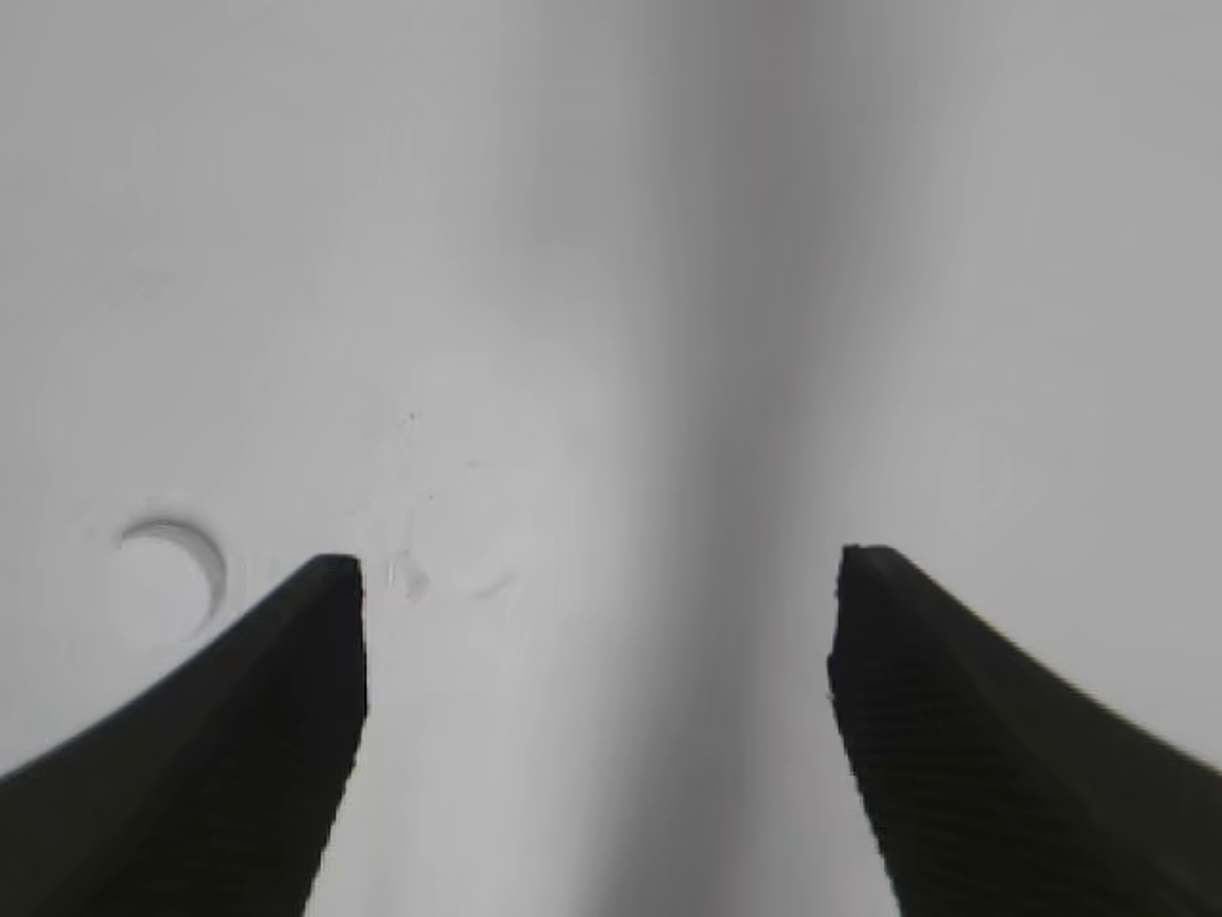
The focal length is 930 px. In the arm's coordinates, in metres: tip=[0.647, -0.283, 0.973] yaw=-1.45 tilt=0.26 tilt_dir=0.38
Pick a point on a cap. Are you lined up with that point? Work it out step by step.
Cap: pixel (172, 570)
Where the gripper would land: (632, 402)
Gap right in the image ≈ -0.153 m
Gap up in the image ≈ -0.058 m
Image right, in the arm's axes = (cos(yaw), sin(yaw)) = (cos(-1.45), sin(-1.45)) = (0.121, -0.993)
Image up, in the arm's axes = (-sin(yaw), cos(yaw)) = (0.993, 0.121)
Move = gap right × image right + gap up × image up = -0.153 × (0.121, -0.993) + (-0.058) × (0.993, 0.121) = (-0.076, 0.145) m
New position = tip + move = (0.647, -0.283) + (-0.076, 0.145) = (0.571, -0.138) m
Length of the move = √((-0.076)² + 0.145²) = 0.164 m
Lined up (within 0.02 m)? 0.164 ≥ 0.02, so no
